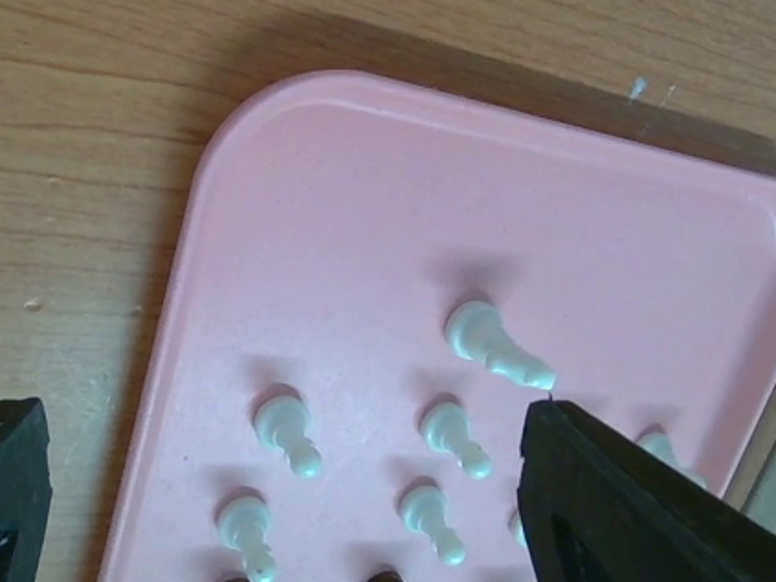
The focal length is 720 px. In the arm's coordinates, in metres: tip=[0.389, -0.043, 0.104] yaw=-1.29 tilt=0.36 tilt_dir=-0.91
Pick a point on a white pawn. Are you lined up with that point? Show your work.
White pawn: pixel (477, 336)
Spot straight below the gripper: (175, 240)
Error right in the image ~ 0.084 m
Error up in the image ~ -0.040 m
Image right, in the arm's axes = (cos(yaw), sin(yaw)) = (cos(-1.29), sin(-1.29)) = (0.277, -0.961)
Image up, in the arm's axes = (-sin(yaw), cos(yaw)) = (0.961, 0.277)
Move = error right * image right + error up * image up = 0.084 * (0.277, -0.961) + (-0.040) * (0.961, 0.277) = (-0.015, -0.092) m
Target = tip + move = (0.389, -0.043) + (-0.015, -0.092) = (0.374, -0.135) m
Length of the move = sqrt((-0.015)**2 + (-0.092)**2) = 0.093 m
Lined up (within 0.02 m)? 0.093 >= 0.02, so no
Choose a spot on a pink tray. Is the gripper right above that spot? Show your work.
Pink tray: pixel (364, 204)
Spot straight below the gripper: (175, 240)
Error right in the image ~ 0.052 m
Error up in the image ~ 0.000 m
Image right, in the arm's axes = (cos(yaw), sin(yaw)) = (cos(-1.29), sin(-1.29)) = (0.277, -0.961)
Image up, in the arm's axes = (-sin(yaw), cos(yaw)) = (0.961, 0.277)
Move = error right * image right + error up * image up = 0.052 * (0.277, -0.961) + 0.000 * (0.961, 0.277) = (0.014, -0.050) m
Target = tip + move = (0.389, -0.043) + (0.014, -0.050) = (0.403, -0.093) m
Length of the move = sqrt(0.014**2 + (-0.050)**2) = 0.052 m
Lined up (within 0.02 m)? 0.052 >= 0.02, so no
